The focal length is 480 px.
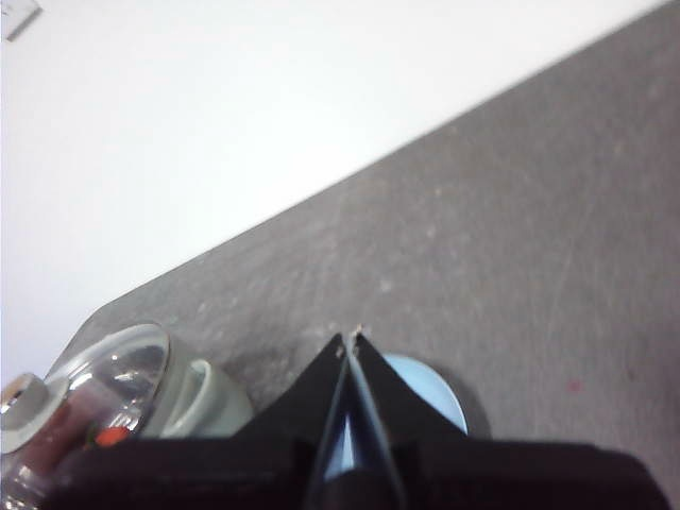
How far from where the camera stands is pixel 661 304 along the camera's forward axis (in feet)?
1.130

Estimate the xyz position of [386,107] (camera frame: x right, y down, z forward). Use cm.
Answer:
(6.0, -23.2, 76.3)

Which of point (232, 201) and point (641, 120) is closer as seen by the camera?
point (641, 120)

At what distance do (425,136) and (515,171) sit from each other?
9.35 inches

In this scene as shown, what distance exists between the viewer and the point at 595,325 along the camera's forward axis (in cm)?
36.2

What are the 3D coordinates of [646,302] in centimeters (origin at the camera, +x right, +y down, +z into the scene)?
(21.7, 3.6, 35.1)

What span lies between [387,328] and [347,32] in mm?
451

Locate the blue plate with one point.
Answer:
[429,398]

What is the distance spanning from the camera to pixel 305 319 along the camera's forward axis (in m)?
0.582

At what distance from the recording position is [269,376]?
0.539 meters

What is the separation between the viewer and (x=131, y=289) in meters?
1.021

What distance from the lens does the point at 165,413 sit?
0.364 m

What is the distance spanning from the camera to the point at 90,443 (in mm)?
485

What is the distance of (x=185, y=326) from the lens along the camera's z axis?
75.3 centimetres

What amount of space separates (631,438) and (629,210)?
0.692ft

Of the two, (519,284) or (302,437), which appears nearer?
(302,437)

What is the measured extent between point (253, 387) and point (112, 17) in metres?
0.581
